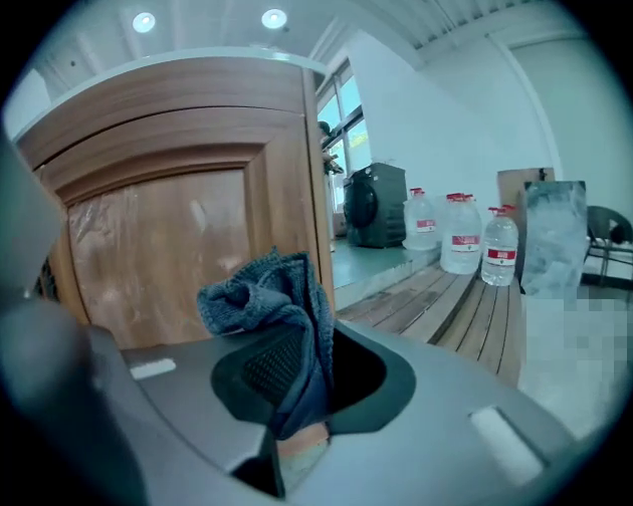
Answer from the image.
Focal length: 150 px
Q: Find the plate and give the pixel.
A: Not found.
Q: Tell me how much more distant the point at (353,143) is than the point at (438,142).
A: ~157 cm.
